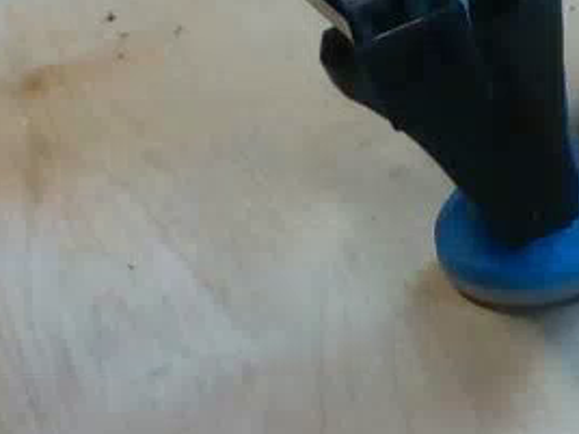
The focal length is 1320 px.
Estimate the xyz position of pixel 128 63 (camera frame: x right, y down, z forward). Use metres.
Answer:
(-0.060, -0.057, 0.504)

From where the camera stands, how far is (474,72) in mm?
290

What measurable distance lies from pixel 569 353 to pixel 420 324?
0.042 m

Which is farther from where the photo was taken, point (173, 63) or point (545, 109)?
point (173, 63)

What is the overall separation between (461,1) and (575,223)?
10.3cm

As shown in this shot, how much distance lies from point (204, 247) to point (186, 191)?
0.106 ft

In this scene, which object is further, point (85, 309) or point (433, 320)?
point (85, 309)

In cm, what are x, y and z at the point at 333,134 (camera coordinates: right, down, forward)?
(1.4, -2.7, 43.4)

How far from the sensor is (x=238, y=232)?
15.81 inches

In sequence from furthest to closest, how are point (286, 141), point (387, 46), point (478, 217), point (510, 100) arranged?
point (286, 141) > point (478, 217) > point (510, 100) > point (387, 46)

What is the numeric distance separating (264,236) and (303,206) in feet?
0.056

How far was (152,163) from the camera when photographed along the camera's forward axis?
444mm

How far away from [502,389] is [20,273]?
0.533ft

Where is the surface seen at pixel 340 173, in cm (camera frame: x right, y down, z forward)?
(1.6, -1.4, 41.4)

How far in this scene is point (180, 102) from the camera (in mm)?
472

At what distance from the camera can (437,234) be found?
355 millimetres

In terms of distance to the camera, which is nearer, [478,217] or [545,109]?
[545,109]

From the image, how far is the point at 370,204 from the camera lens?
0.398 metres

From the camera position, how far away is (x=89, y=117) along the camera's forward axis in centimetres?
47.7

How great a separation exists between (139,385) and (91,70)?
0.184 metres

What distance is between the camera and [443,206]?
0.363m

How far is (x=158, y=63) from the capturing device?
0.499m

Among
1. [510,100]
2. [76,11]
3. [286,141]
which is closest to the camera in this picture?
[510,100]
